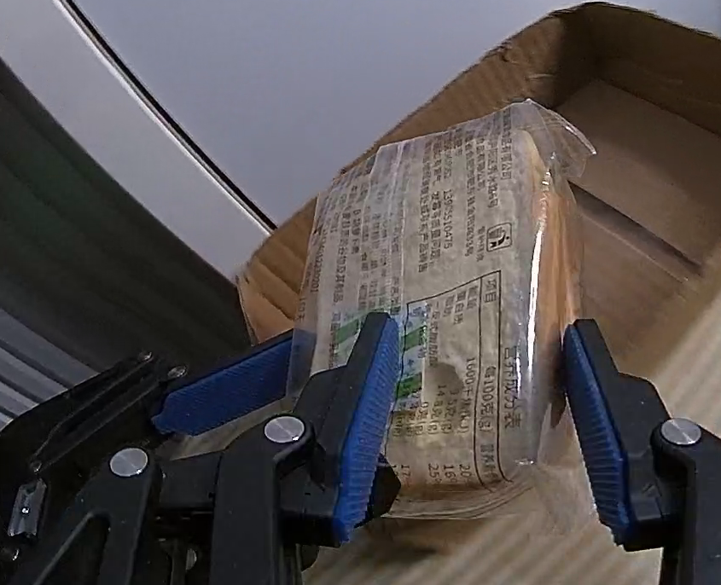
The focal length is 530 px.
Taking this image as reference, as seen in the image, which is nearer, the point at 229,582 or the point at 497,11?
the point at 229,582

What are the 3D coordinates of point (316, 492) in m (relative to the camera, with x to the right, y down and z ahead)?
(-0.008, 0.031, 0.079)

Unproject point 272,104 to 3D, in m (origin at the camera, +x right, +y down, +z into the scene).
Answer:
(-0.050, -0.098, 0.268)

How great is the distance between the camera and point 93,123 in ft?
0.734

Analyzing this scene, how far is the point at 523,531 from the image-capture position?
19.9 cm

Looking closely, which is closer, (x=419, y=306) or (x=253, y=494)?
(x=253, y=494)

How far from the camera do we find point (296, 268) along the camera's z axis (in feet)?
0.950

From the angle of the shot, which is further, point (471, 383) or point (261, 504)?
point (471, 383)

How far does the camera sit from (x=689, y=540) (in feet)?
0.176

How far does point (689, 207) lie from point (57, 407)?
291 mm

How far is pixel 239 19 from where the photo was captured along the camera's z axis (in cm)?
23.2

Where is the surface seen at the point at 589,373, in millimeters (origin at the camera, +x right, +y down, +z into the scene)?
(44, 17, 96)

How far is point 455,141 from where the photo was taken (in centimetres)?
14.0

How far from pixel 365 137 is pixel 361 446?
24.7 cm

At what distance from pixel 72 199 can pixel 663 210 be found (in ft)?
1.401

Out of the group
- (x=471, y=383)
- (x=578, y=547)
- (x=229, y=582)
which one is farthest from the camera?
(x=578, y=547)

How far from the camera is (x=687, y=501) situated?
2.41 inches

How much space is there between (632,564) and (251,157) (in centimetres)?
26.9

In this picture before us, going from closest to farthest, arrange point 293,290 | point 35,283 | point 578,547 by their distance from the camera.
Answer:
point 578,547, point 293,290, point 35,283

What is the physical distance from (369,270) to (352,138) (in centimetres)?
18.4

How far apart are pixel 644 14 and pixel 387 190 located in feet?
0.629

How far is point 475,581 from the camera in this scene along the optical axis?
19.8 cm

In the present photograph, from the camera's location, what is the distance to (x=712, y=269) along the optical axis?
0.153 m
